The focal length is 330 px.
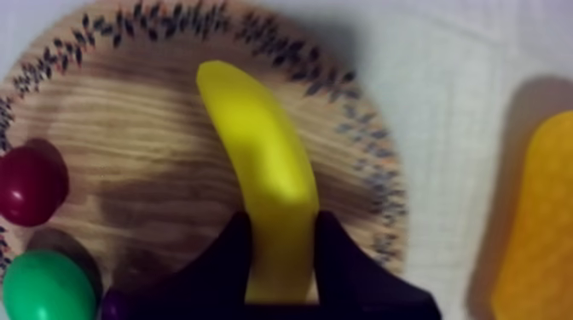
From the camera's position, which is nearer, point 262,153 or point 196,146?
point 262,153

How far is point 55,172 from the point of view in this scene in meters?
0.156

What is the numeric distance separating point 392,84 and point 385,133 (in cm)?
3.3

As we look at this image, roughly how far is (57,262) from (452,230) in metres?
0.254

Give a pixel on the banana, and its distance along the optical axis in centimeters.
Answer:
(259,162), 13.0 centimeters

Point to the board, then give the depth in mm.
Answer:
(153, 162), 174 mm

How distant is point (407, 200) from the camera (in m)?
0.202

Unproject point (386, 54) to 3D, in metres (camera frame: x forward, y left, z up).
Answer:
(0.187, -0.054, 0.065)

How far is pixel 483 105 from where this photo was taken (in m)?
0.202

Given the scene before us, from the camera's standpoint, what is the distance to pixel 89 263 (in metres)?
0.177

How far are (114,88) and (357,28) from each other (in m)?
0.144

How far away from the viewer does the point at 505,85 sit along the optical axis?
204 millimetres

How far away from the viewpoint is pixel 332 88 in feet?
0.571

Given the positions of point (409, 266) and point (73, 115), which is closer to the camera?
point (73, 115)

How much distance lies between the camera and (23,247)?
167mm

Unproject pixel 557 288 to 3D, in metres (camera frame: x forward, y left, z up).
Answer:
(0.141, -0.156, -0.076)

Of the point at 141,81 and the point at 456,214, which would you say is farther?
the point at 456,214

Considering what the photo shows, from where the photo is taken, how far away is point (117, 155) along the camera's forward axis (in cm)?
17.1

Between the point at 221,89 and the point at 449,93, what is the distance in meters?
0.146
